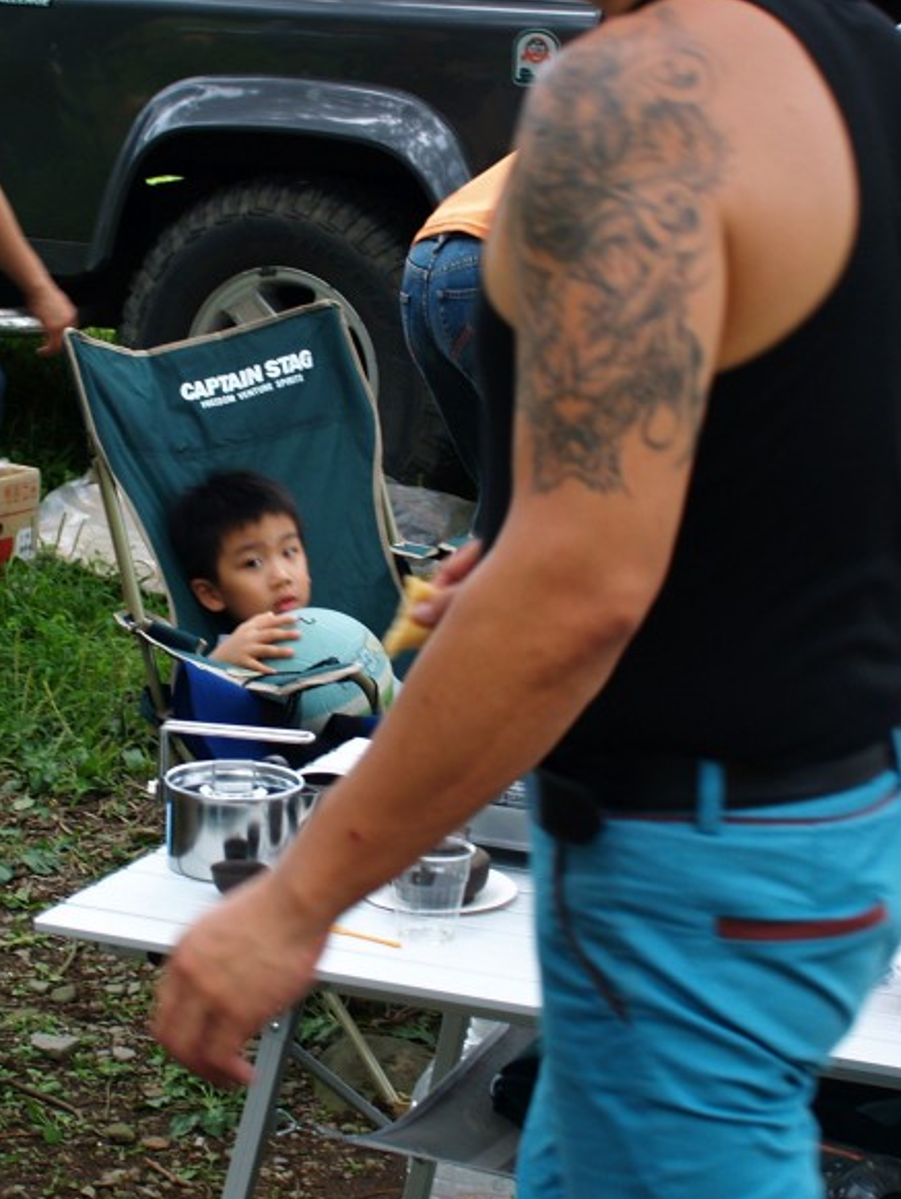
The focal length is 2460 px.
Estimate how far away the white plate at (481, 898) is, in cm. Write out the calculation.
Opposite edges: (381, 910), (516, 884)
Real span ≈ 16.1 cm
Span in pixels = √((516 − 381)² + (910 − 884)²) = 137 px
Depth = focal length × real span ÷ span in pixels = 2460 × 16.1 ÷ 137 = 289.1 cm
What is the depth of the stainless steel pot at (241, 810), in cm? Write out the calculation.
Opposite edges: (211, 722), (211, 882)
Real span ≈ 19.1 cm
Span in pixels = 882 − 722 = 160 px
Depth = focal length × real span ÷ span in pixels = 2460 × 19.1 ÷ 160 = 293.7 cm
